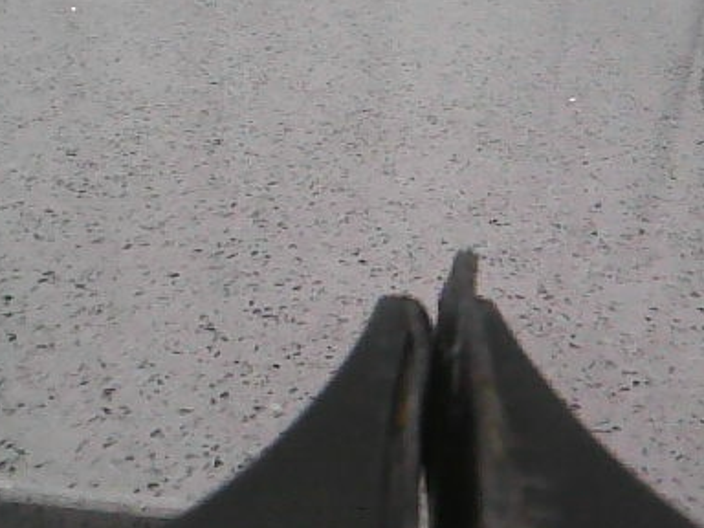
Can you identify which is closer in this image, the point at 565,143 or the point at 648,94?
the point at 565,143

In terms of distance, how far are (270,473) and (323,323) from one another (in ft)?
0.566

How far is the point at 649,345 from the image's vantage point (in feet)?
0.803

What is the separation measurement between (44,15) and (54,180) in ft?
0.577

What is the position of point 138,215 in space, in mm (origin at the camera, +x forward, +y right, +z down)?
(295, -67, -16)

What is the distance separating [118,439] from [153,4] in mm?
320

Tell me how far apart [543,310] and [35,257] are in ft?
0.484

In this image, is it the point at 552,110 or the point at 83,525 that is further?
the point at 552,110

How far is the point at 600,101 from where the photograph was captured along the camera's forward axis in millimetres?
389

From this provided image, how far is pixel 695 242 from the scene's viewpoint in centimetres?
29.0

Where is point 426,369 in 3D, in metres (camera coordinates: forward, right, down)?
(0.113, 0.009, 0.013)

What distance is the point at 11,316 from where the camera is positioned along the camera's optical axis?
25.1cm

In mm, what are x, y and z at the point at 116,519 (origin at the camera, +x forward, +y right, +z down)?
(200, -48, 52)

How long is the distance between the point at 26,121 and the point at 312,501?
309 mm

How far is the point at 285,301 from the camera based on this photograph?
0.847 feet

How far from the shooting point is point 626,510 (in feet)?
0.239

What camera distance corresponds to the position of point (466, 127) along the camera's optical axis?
36.1 cm

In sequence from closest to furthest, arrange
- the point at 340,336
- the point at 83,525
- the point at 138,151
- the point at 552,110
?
the point at 83,525 < the point at 340,336 < the point at 138,151 < the point at 552,110

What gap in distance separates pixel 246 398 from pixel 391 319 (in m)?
0.118

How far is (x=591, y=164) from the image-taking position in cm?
33.6

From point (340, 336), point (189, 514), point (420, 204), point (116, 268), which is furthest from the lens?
point (420, 204)

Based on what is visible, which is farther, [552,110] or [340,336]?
[552,110]

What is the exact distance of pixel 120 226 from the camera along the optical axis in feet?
0.948
